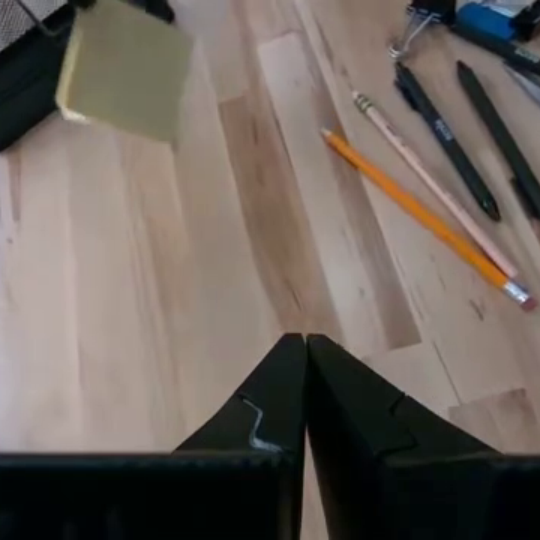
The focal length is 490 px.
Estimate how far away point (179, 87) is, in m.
0.336
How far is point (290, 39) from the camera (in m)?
0.408
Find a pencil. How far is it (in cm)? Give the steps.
Pixel: (404, 200)
Edges: (322, 130), (533, 308)
Size in the image = sqrt((533 - 322)**2 + (308 - 130)**2) = 276 px
True size ~ 18.8 cm
Depth = focal length * true size / size in the image = 490 * 18.8 / 276 = 33.4 cm
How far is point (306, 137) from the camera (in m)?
0.367
